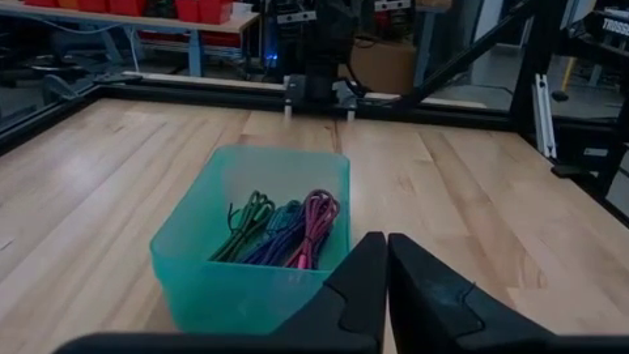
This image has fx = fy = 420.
Checking: how far is the point at (x=611, y=225) from my camera right now in millimetres? A rough figure will do. Write numbers in words. Answer: Four hundred sixty-four millimetres
How far does the camera sit from the point at (x=434, y=34) in millimetres? A rough figure will do. Write numbers in words. Answer: Two thousand five hundred fifty millimetres
Along the viewing direction, how far away is the point at (x=156, y=65) in millimetres? A rough figure will do. Write numbers in words. Answer: Three thousand six hundred forty-five millimetres
Estimate, in the real 3D scene, the distance from the point at (x=425, y=212) to the point at (x=596, y=192). (in millimetres) A rough figure will do. Write numbers in words. Answer: Two hundred seventy-two millimetres
Estimate depth: the point at (x=425, y=212). (in millimetres) A rough figure will do. Write numbers in words. Answer: Four hundred sixty-six millimetres
How far is the point at (x=608, y=308) from where the picture was taken in millimetres? A rough figure will do. Write numbers in words. Answer: Three hundred thirty-five millimetres
How far is the point at (x=270, y=140) from me, looking through this camera in millimetres? A rough figure will do. Write numbers in words. Answer: Six hundred twenty-one millimetres
